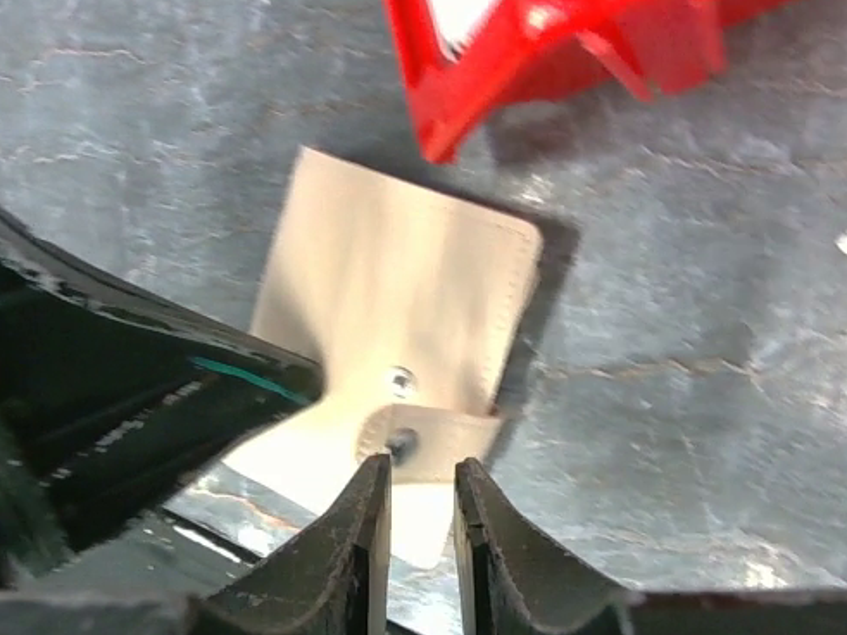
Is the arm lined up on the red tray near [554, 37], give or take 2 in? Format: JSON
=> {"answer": false}
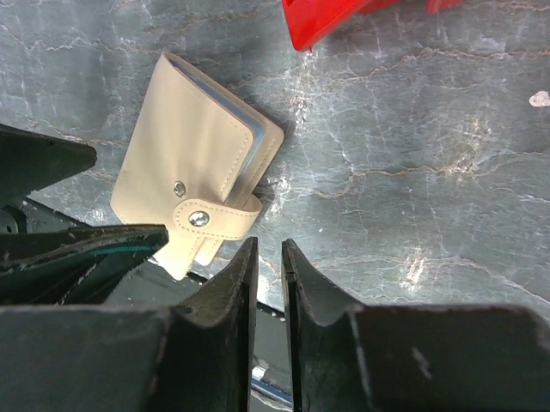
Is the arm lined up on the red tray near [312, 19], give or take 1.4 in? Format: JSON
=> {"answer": false}
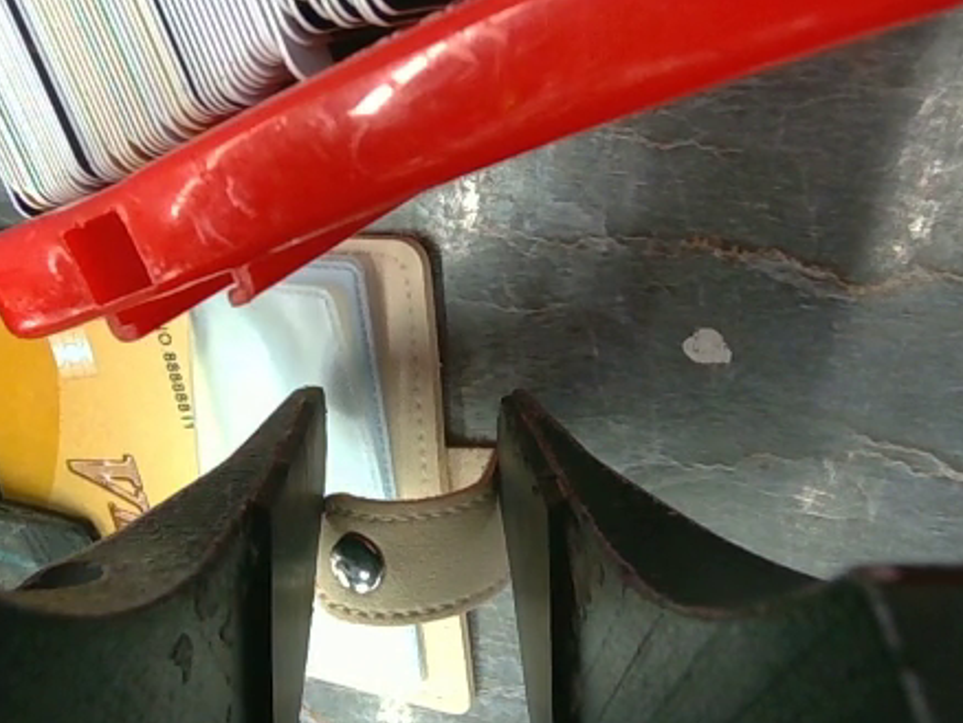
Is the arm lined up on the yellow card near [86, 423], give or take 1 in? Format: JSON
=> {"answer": false}
